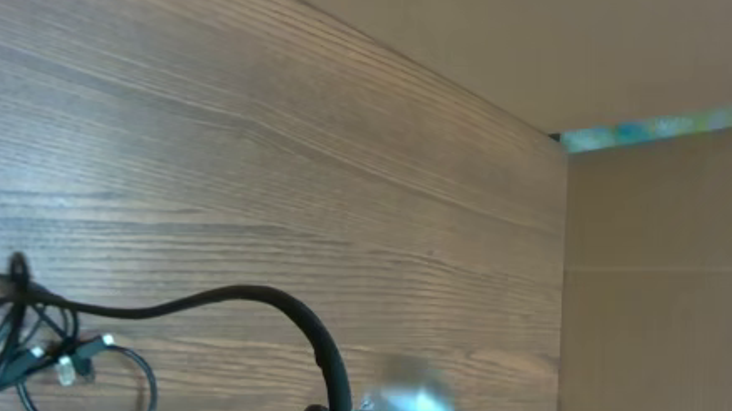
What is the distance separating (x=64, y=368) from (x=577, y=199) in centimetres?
85.9

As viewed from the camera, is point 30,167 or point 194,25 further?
point 194,25

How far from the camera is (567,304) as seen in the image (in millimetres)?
962

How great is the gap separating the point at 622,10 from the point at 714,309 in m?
0.472

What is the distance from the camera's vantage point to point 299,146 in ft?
1.966

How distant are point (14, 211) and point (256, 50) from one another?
0.280 meters

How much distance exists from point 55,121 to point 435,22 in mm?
419

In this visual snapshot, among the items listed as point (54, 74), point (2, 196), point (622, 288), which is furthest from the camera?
point (622, 288)

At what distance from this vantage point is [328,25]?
2.107 feet

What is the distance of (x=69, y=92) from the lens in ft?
1.454

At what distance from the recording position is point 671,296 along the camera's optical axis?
841mm

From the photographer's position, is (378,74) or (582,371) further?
(582,371)

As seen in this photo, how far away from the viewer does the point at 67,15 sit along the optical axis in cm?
44.9

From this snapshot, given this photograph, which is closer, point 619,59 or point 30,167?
point 30,167

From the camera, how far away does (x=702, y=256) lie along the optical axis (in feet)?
2.693

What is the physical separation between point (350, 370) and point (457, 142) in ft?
1.184

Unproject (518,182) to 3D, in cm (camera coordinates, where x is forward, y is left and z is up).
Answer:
(89.5, -24.8, 3.5)

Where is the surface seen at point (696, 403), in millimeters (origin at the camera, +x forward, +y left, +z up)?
(782, -481, -289)

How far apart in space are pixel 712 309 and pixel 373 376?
1.719ft

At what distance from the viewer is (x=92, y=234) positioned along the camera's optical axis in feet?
1.453

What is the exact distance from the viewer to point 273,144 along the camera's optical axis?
57.5 centimetres

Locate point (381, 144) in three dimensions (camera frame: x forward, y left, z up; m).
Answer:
(0.686, -0.019, 0.075)

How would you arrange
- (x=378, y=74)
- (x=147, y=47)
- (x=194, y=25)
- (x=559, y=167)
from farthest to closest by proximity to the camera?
(x=559, y=167), (x=378, y=74), (x=194, y=25), (x=147, y=47)
